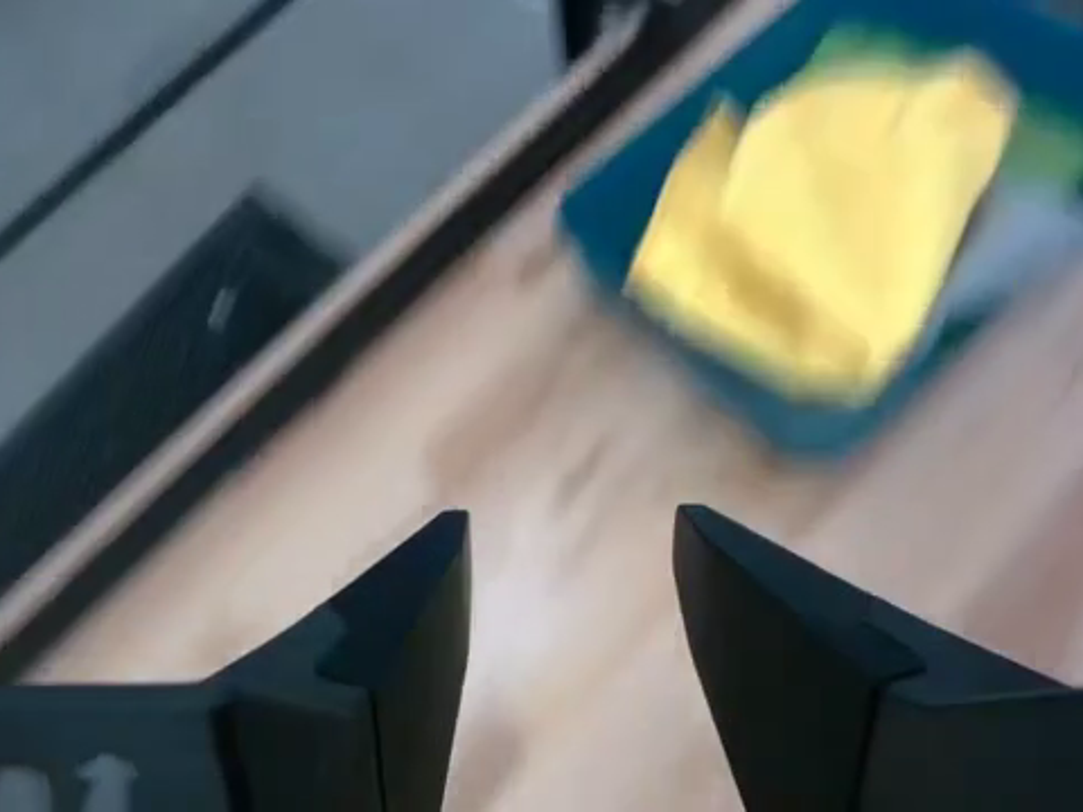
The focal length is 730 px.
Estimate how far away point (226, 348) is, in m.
0.756
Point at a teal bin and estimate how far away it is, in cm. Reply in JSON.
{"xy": [1072, 66], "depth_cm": 36.5}
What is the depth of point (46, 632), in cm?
40.0
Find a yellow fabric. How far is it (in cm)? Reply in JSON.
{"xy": [813, 210], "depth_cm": 32.5}
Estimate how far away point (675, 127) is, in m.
0.390
